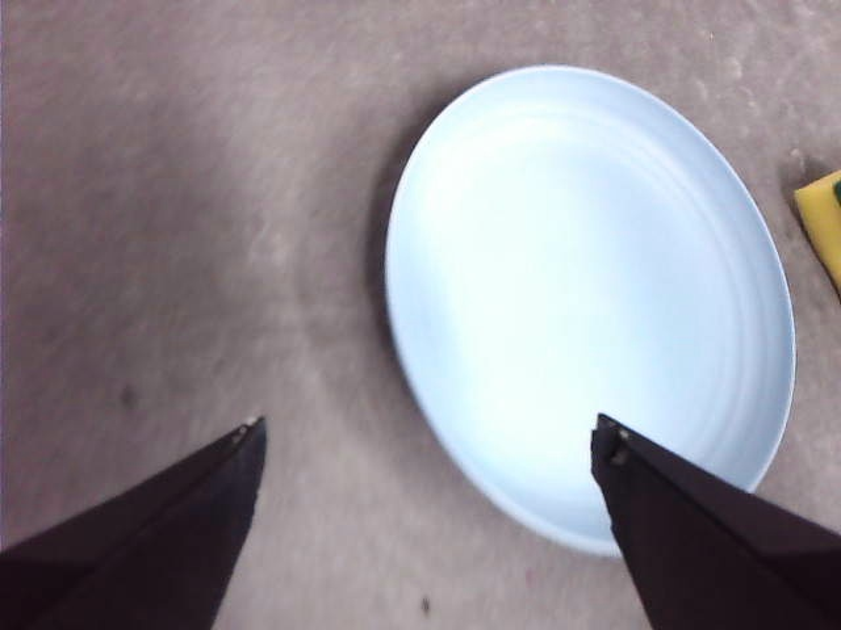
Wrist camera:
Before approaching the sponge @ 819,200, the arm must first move 0.211 meters right and 0.017 meters up.
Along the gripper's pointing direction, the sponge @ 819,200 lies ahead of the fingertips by 0.213 meters.
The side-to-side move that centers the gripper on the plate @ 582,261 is 0.070 meters right.
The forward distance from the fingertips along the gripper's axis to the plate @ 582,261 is 0.151 meters.
